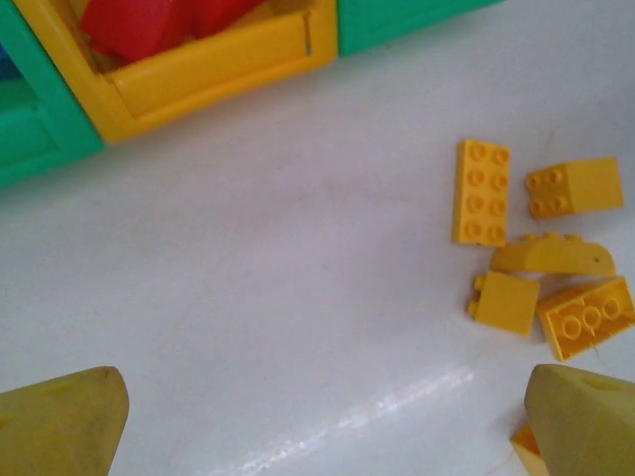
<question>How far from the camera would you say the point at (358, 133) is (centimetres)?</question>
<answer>23.6</answer>
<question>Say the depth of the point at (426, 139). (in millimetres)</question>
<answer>246</answer>
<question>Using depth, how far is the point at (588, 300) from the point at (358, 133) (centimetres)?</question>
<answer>17.7</answer>
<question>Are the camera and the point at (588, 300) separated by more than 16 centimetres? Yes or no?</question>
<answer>Yes</answer>
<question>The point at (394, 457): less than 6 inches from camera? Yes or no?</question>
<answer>No</answer>
